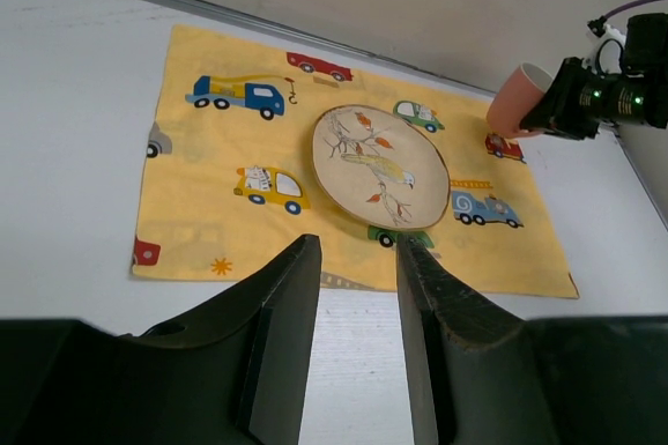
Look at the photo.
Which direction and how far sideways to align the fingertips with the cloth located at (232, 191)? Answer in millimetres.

145mm left.

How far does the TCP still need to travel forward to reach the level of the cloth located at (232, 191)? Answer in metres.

Approximately 0.227m.

